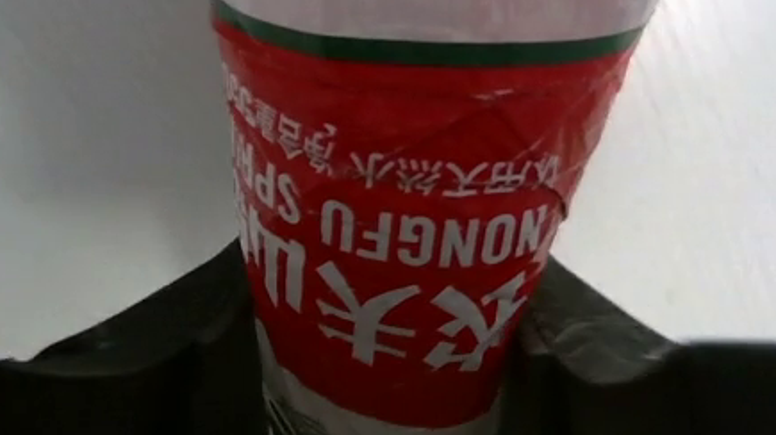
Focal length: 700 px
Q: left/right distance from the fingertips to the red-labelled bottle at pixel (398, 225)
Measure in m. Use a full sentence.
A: The side-to-side move that centers the gripper on the red-labelled bottle at pixel (398, 225) is 0.003 m right.
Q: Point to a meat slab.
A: I don't see the meat slab anywhere in the frame.
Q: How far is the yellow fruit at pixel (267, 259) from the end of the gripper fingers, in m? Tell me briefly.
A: I can't find the yellow fruit in this picture.
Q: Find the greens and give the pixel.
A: I can't see the greens here.
